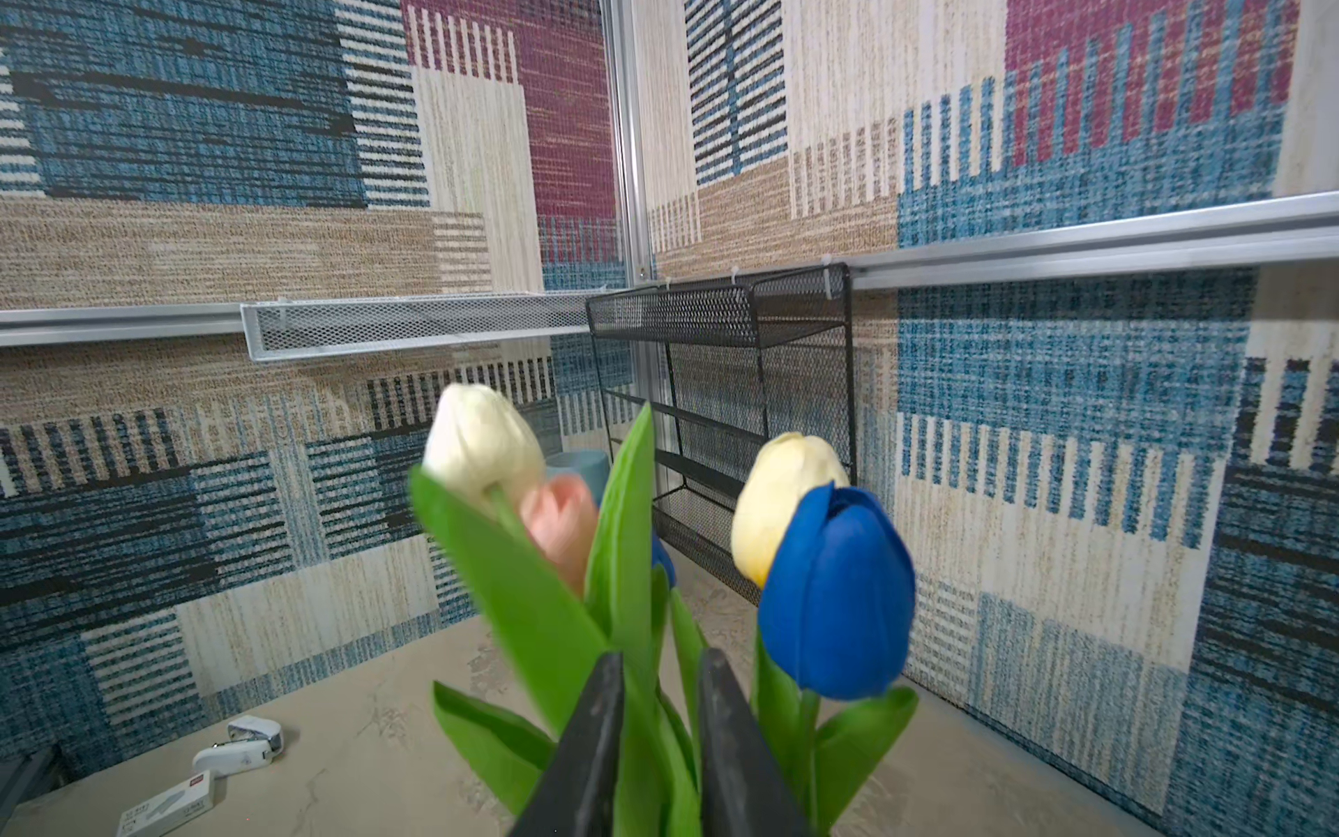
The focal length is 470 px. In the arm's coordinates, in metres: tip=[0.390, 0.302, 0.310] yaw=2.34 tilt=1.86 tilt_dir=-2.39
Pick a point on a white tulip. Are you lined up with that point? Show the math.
White tulip: pixel (797, 463)
Where the gripper would land if lowered vertically: (661, 742)
Offset right in the image ≈ 0.042 m
Offset up in the image ≈ 0.045 m
Image right, in the arm's axes = (cos(yaw), sin(yaw)) = (cos(2.34), sin(2.34)) = (-0.696, 0.718)
Image up, in the arm's axes = (-sin(yaw), cos(yaw)) = (-0.718, -0.696)
Move = offset right × image right + offset up × image up = 0.042 × (-0.696, 0.718) + 0.045 × (-0.718, -0.696) = (-0.062, -0.001) m
New position = tip + move = (0.390, 0.302) + (-0.062, -0.001) = (0.328, 0.301) m
Distance to move = √((-0.062)² + (-0.001)²) = 0.062 m
Lined up (within 0.02 m)? 0.062 ≥ 0.02, so no
